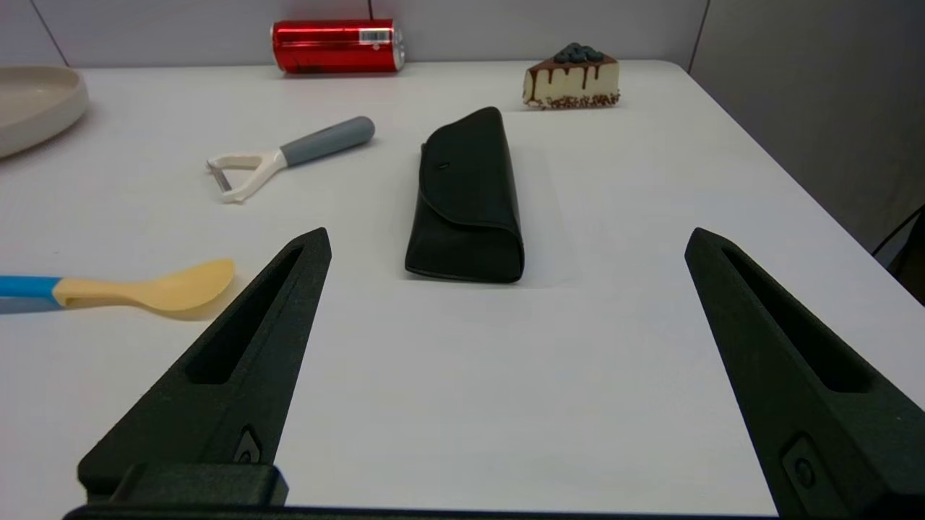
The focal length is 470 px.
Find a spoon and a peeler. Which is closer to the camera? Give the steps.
Spoon: pixel (171, 293), depth ≈ 26.1 cm
Peeler: pixel (351, 132), depth ≈ 40.8 cm
Comparison: 26.1 < 40.8
Closer to the camera: spoon
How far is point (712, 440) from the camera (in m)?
0.193
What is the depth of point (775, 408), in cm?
8.8
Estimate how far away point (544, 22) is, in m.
0.589
